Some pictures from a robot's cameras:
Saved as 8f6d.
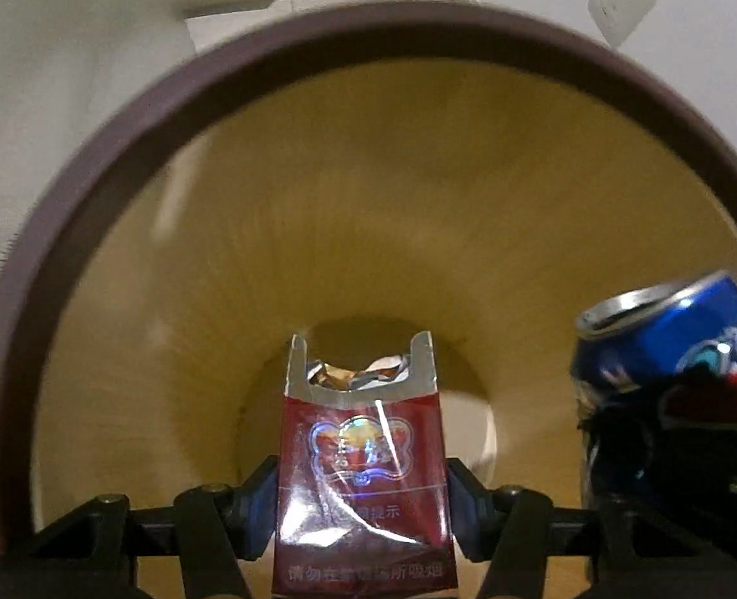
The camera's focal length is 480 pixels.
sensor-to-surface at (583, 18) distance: 491 mm
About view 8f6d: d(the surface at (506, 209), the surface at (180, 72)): 121 mm
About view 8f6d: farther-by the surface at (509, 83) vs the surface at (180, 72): 26 mm
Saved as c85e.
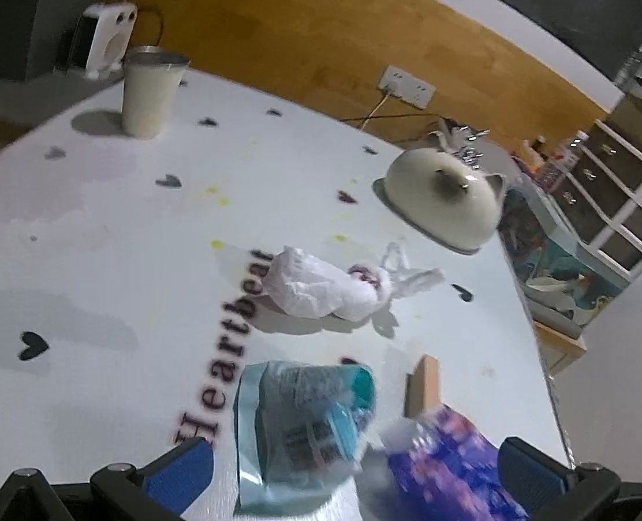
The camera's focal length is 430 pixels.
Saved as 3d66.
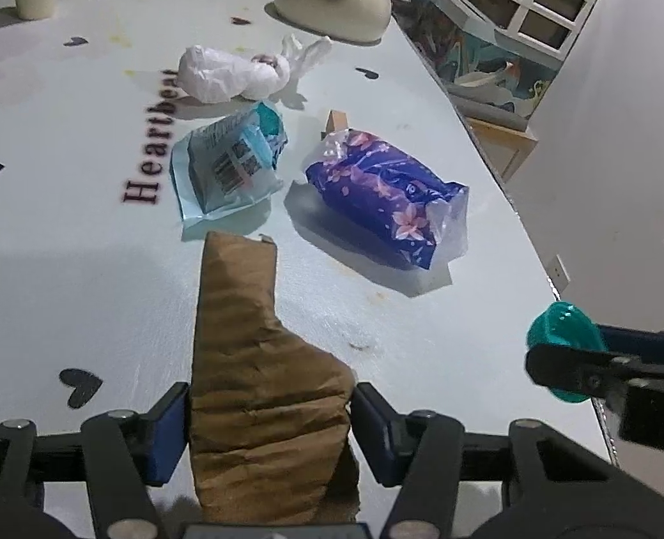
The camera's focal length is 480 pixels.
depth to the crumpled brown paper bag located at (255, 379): 127 mm
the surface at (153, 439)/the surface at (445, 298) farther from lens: the surface at (445, 298)
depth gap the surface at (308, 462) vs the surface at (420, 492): 48 mm
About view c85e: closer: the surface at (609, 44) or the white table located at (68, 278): the white table located at (68, 278)
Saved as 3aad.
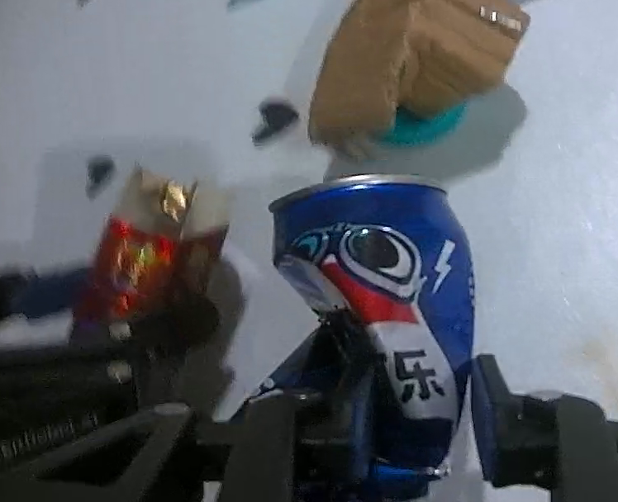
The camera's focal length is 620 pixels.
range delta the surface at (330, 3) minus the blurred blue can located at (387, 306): 199 mm
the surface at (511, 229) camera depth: 227 mm
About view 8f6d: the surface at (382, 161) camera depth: 145 mm
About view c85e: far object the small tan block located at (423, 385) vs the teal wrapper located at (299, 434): the small tan block
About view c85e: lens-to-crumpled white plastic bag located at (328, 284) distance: 341 mm
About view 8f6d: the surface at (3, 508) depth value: 70 mm
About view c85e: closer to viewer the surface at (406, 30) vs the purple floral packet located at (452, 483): the purple floral packet located at (452, 483)
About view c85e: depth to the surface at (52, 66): 1077 mm
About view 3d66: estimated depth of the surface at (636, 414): 124 mm
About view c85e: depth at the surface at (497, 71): 1220 mm
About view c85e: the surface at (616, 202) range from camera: 859 mm
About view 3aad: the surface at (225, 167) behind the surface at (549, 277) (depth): 90 mm
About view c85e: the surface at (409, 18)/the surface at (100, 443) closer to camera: the surface at (100, 443)
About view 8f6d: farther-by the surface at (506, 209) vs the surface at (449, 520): 52 mm
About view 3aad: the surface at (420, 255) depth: 128 mm
